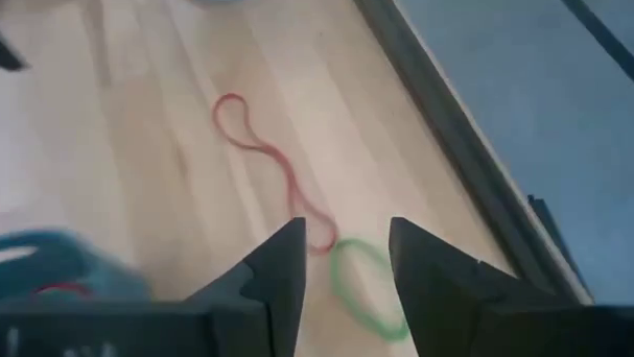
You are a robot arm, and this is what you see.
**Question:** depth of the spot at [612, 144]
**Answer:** 1.191 meters.

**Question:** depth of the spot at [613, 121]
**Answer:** 1.221 meters.

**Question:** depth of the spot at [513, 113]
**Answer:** 1.238 meters.

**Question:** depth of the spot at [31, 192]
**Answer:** 0.247 meters.

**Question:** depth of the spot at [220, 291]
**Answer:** 0.060 meters.

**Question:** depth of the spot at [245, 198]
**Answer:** 0.247 meters.

